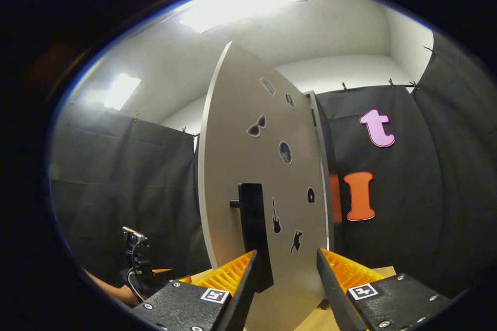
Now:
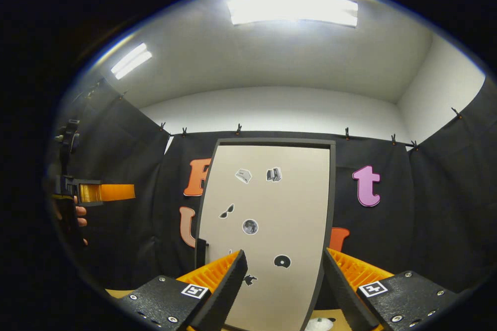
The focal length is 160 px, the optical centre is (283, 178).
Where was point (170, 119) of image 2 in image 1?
[190, 122]
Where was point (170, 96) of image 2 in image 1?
[181, 102]
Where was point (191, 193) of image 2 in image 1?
hidden
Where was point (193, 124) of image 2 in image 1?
hidden
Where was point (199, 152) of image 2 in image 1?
hidden
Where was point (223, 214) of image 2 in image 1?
hidden
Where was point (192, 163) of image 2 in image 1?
hidden
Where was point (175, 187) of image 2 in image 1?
hidden
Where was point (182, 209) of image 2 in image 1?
hidden
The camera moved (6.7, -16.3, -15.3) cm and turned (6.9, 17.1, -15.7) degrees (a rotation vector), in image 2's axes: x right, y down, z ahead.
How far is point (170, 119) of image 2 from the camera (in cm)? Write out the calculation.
Same point in image 1: (190, 122)
Lens distortion: too large to triangulate
Estimated depth ~ 161.4 cm
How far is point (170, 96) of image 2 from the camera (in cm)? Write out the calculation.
Same point in image 1: (181, 102)
Lens distortion: too large to triangulate
Estimated depth ~ 172.6 cm
